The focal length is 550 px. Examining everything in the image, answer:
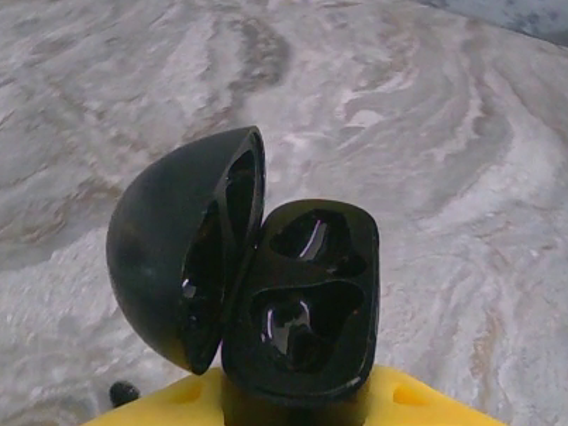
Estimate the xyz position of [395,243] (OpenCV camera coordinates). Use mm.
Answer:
(77, 21, 386)

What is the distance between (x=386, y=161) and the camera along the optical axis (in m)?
0.438

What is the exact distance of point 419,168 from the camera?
437 mm

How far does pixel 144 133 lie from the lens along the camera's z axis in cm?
42.1

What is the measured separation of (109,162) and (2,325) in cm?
13.7

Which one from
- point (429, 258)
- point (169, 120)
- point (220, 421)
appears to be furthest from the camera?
point (169, 120)

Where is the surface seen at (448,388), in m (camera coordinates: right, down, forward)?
(0.095, 0.101, 0.322)

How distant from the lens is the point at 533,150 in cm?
47.3

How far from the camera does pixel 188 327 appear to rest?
7.4 centimetres

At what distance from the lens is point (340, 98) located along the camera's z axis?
48.0cm

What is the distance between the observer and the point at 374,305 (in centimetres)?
7.8

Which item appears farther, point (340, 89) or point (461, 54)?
point (461, 54)

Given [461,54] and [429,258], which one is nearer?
[429,258]

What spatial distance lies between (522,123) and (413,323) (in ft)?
0.815

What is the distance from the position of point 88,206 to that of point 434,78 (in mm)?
336

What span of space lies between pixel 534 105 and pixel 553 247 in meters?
0.172

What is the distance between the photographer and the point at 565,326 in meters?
0.363

